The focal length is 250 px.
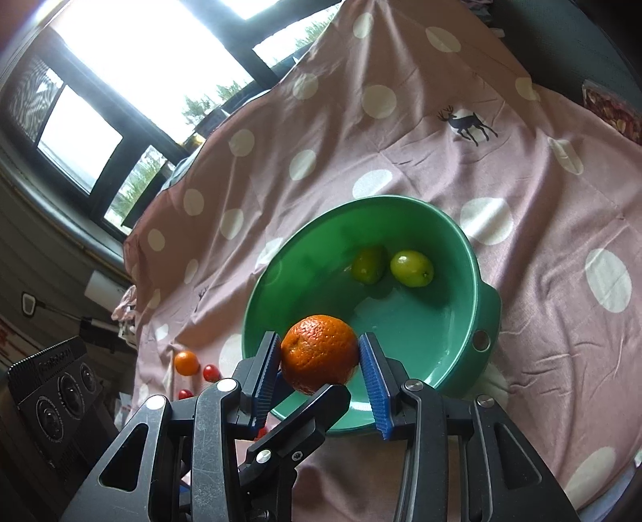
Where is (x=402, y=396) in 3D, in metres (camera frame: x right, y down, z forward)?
(0.029, 0.043, 0.076)

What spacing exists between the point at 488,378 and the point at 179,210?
2.330 ft

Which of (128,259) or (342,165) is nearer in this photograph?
(342,165)

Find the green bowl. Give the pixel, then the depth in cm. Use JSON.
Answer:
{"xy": [488, 309], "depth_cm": 11.8}

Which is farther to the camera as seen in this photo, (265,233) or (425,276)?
(265,233)

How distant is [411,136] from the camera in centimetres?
35.1

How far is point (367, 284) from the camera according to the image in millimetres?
256

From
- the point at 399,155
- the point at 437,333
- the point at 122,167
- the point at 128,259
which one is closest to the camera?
the point at 437,333

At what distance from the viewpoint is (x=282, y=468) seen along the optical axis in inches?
2.82

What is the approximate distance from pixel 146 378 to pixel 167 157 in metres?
1.046

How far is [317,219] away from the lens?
0.253 metres

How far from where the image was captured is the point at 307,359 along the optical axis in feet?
0.341

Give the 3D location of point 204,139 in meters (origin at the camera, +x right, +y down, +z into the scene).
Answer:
(-0.629, -0.740, 1.094)

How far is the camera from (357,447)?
0.178 meters

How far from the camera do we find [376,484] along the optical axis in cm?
14.8

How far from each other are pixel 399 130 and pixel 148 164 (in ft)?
4.236

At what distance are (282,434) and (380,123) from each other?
467 millimetres

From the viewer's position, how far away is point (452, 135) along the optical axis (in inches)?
11.64

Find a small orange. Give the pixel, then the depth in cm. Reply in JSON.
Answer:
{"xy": [187, 362], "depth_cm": 36.0}
